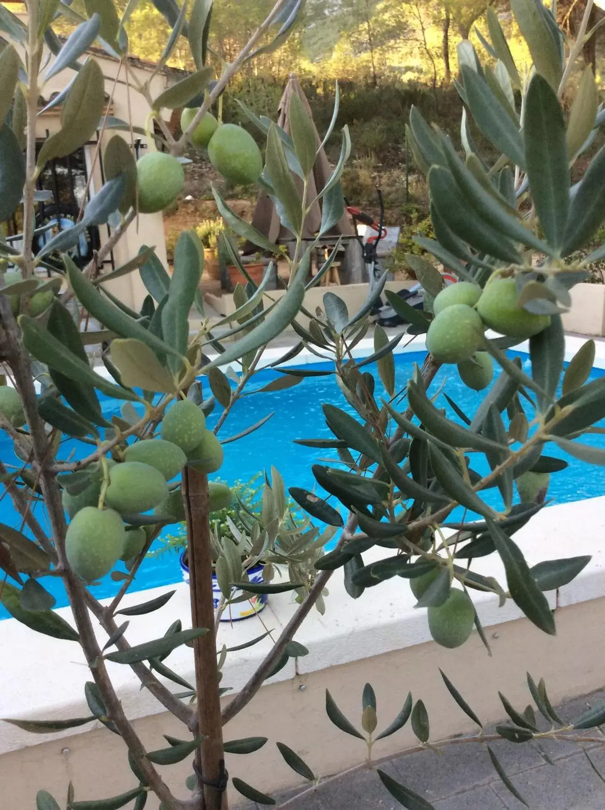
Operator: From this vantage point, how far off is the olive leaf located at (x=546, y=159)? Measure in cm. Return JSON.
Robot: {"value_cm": 36.6}
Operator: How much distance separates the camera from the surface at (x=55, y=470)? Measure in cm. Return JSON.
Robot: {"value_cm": 41.7}
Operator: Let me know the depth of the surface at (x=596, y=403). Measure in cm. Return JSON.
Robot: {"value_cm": 39.0}
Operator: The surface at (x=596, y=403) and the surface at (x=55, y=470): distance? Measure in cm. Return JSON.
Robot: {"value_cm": 21.7}
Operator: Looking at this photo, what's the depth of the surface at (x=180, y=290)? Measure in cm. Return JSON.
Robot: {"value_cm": 39.4}
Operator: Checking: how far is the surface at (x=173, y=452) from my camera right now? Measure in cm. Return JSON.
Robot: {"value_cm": 39.4}
